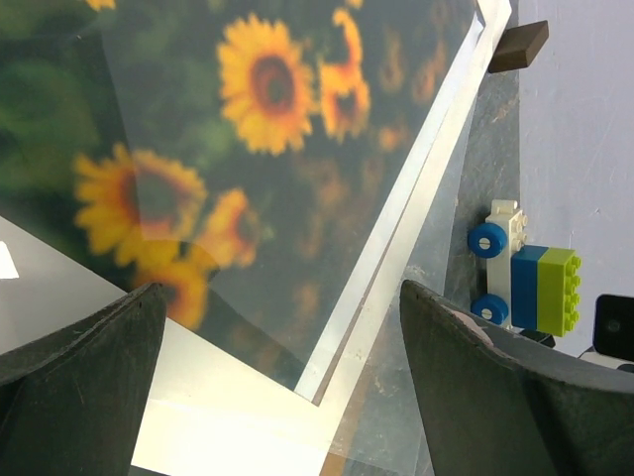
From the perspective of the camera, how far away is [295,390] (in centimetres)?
21.0

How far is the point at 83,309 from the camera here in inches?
5.10

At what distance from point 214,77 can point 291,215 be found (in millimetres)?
69

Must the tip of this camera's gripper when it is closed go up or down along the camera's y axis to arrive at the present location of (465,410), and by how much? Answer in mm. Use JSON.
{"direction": "down", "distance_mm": 19}

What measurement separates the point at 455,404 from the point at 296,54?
0.15 m

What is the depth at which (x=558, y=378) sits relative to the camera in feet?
0.23

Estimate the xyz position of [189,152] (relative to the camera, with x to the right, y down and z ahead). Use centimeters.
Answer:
(-4.7, -3.1, 15.3)

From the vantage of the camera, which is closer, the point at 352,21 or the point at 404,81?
the point at 352,21

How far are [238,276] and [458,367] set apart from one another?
0.10m

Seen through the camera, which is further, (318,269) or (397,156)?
(397,156)

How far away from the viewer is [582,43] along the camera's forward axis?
0.41m

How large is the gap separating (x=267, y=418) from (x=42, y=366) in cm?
13.9

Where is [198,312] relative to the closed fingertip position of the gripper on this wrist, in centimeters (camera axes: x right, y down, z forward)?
(-3.3, 1.0, 1.4)

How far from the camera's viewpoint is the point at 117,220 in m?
0.14

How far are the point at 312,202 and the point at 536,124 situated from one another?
1.133 feet

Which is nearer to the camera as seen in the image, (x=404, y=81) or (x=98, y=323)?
(x=98, y=323)

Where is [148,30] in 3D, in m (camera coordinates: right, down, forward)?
(-0.056, -0.069, 0.137)

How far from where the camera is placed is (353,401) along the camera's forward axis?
0.825ft

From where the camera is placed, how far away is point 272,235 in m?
0.19

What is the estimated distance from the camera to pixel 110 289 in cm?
13.5

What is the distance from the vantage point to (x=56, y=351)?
8.3 centimetres

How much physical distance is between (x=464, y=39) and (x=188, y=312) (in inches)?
10.86

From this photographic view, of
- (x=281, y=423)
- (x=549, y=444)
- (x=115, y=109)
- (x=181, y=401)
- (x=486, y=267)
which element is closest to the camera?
(x=549, y=444)

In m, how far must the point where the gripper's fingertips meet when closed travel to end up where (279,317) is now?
0.05

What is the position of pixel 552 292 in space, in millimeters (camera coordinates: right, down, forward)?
(181, 42, 344)

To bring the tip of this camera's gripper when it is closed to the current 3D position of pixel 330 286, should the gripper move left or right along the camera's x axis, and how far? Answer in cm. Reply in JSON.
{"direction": "right", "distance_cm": 2.0}

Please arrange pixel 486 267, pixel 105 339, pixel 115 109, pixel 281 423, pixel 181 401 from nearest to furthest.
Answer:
pixel 105 339, pixel 115 109, pixel 181 401, pixel 281 423, pixel 486 267
